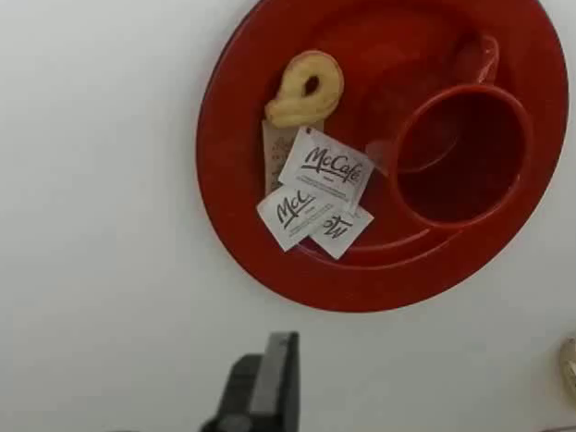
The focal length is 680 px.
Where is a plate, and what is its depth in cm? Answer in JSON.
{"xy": [372, 290], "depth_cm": 52.9}
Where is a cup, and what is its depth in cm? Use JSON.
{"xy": [460, 154], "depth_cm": 47.4}
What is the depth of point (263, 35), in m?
0.408
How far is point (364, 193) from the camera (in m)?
0.485
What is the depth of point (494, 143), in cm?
44.4
